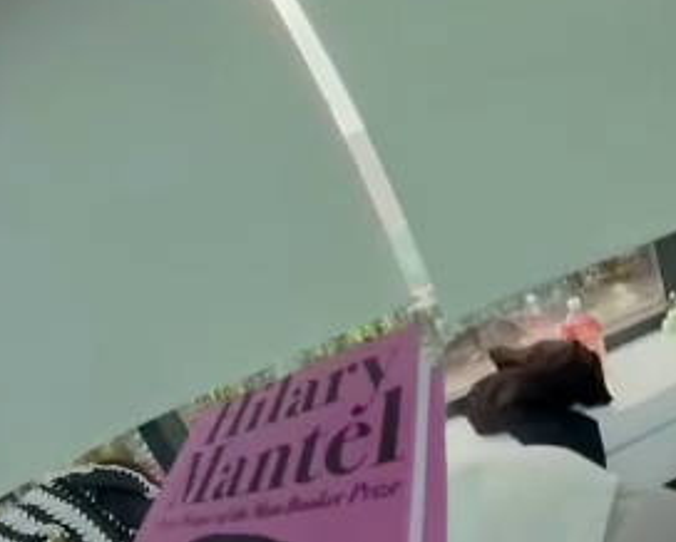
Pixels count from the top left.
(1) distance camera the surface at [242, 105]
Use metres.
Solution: Close to 0.915 m.
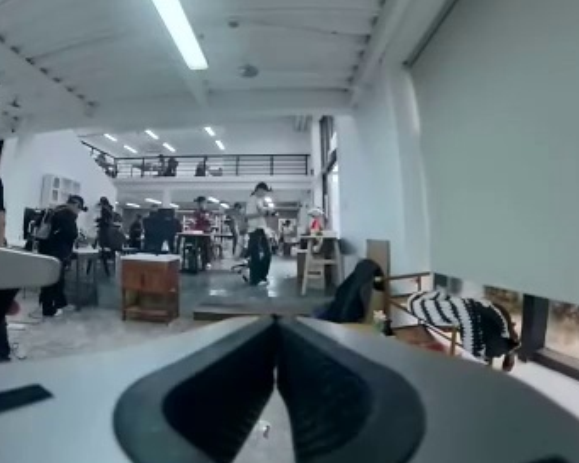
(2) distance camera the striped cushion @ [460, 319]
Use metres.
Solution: Close to 0.924 m.
